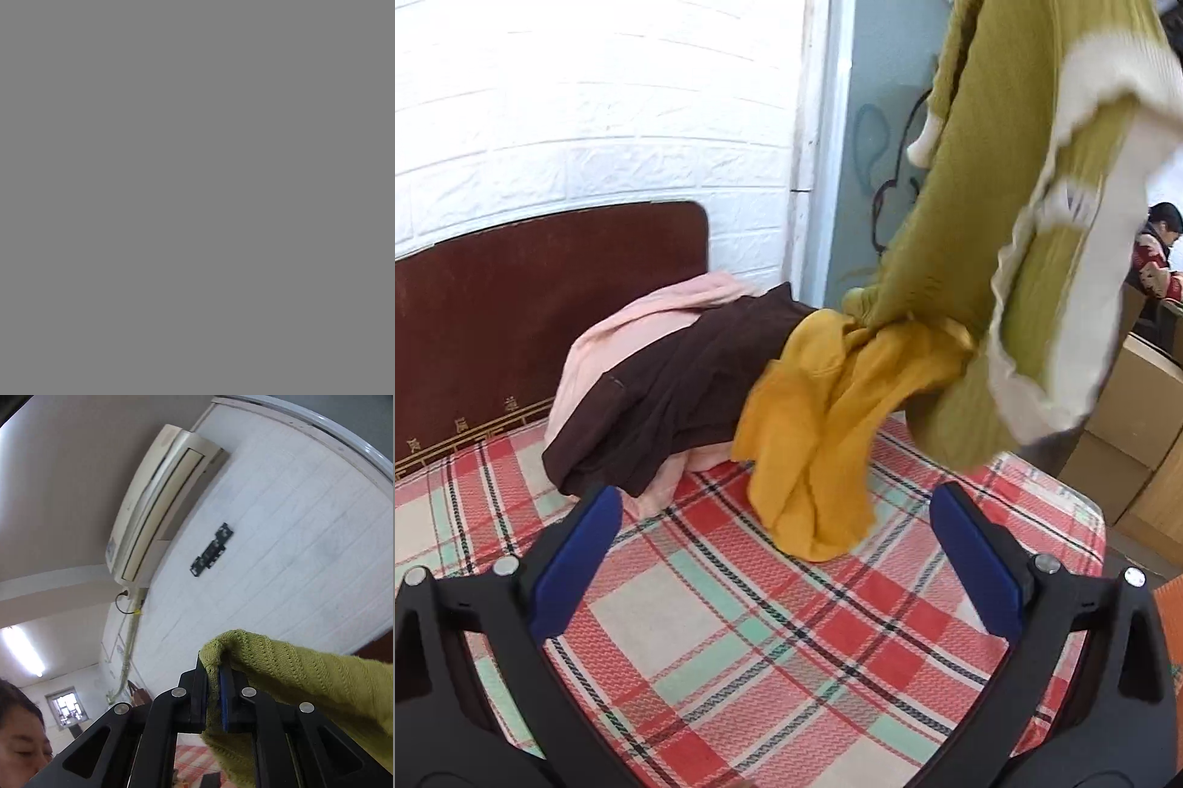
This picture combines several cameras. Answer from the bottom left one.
Measure how far point [314, 584] and point [242, 450] are from each other. (Unit: millimeters) -> Roughly 649 mm.
Guess how far point [363, 624] is from the lens. (Unit: millimeters) -> Roughly 398 mm.
I'd like to know the distance between point [269, 483] and point [363, 624]. (Unit: millimeters) -> Roughly 600 mm.
Report the point-to-point distance between point [287, 558] and point [141, 524]. (Unit: millimeters) -> Roughly 679 mm.
I'd like to know which is nearer the camera: point [250, 533] or point [314, 584]. -> Point [314, 584].
